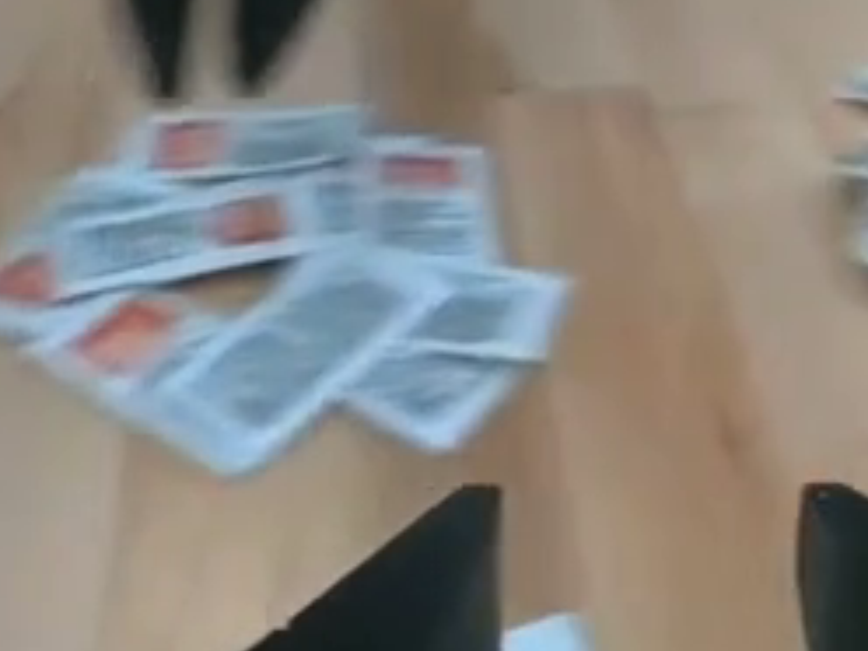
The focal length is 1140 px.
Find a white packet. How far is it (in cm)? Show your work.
Position in the image: (222, 141)
Edges: (120, 150), (361, 139)
Span in pixels = sqrt((361 - 120)^2 + (150 - 139)^2) = 241 px
True span: about 6.5 cm
Depth = focal length * true span / span in pixels = 1140 * 6.5 / 241 = 30.7 cm
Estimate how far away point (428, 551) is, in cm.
8.9
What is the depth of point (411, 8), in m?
0.368
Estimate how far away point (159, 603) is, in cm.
20.0
